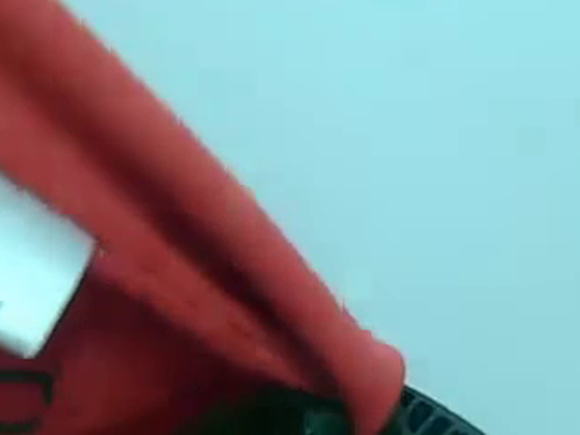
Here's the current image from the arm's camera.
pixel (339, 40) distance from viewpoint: 0.542 m
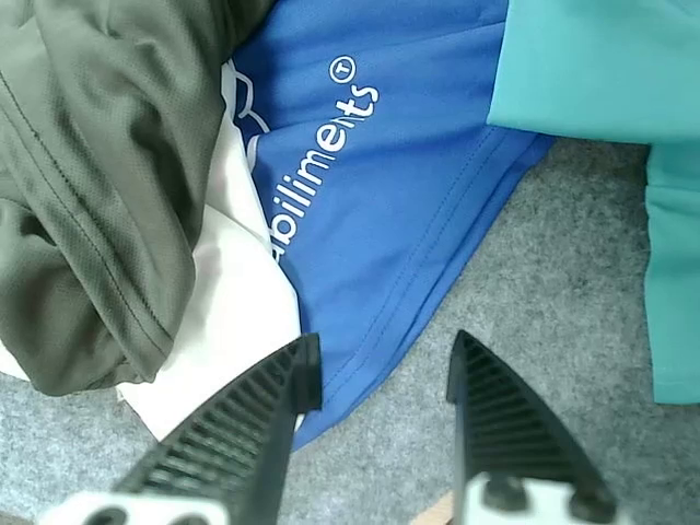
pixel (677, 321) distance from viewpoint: 0.220 m
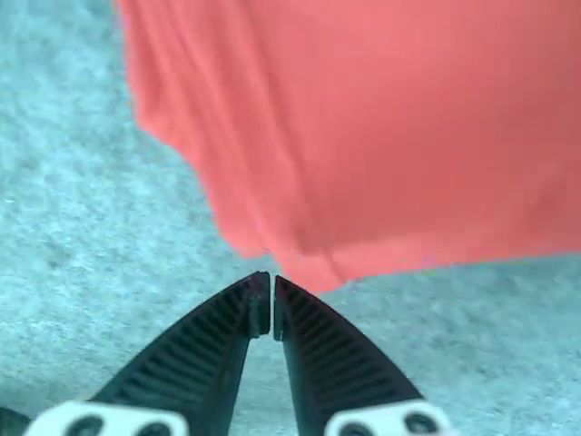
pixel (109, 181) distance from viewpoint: 0.165 m
